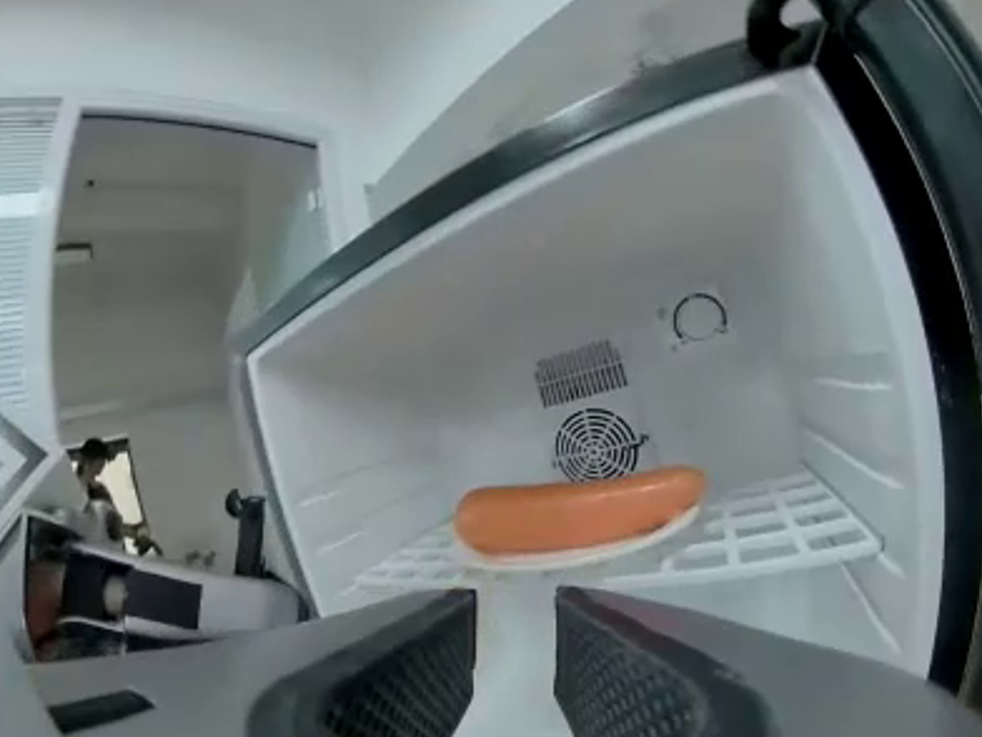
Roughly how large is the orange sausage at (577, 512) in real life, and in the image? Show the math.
True size ≈ 15.9 cm
Opposite edges: (454, 527), (698, 499)
Size in the image = √((698 − 454)² + (527 − 499)²) = 246 px
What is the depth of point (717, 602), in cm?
31.8
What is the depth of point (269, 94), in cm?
106.4
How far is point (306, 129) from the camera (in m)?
1.19
